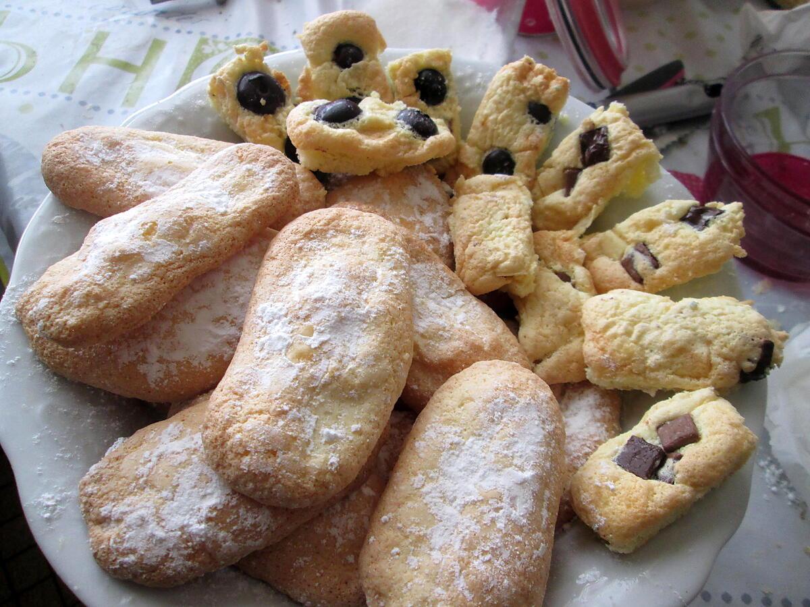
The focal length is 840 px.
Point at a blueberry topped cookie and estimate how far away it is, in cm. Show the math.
Pixel: (364, 135)
Endpoints: (288, 132), (453, 140)
Span in pixels = sqrt((453 - 288)**2 + (140 - 132)**2) = 165 px
Actual span ~ 6.0 cm
Depth = focal length * actual span / span in pixels = 840 * 6.0 / 165 = 30.5 cm
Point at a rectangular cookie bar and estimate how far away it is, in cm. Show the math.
Pixel: (676, 342)
Endpoints: (586, 337), (781, 345)
Span in pixels = sqrt((781 - 586)**2 + (345 - 337)**2) = 195 px
Actual span ~ 6.5 cm
Depth = focal length * actual span / span in pixels = 840 * 6.5 / 195 = 28.0 cm
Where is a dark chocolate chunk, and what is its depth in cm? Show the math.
Pixel: (640, 457)
Endpoints: (619, 453), (663, 460)
Span in pixels = sqrt((663 - 619)**2 + (460 - 453)**2) = 45 px
Actual span ~ 1.4 cm
Depth = focal length * actual span / span in pixels = 840 * 1.4 / 45 = 26.1 cm
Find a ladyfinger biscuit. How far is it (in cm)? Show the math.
Pixel: (314, 359)
Endpoints: (263, 502), (365, 214)
Span in pixels = sqrt((365 - 263)**2 + (502 - 214)**2) = 306 px
Actual span ~ 9.0 cm
Depth = focal length * actual span / span in pixels = 840 * 9.0 / 306 = 24.7 cm
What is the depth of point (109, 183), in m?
0.29
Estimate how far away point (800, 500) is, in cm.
33.9
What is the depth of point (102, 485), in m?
0.25
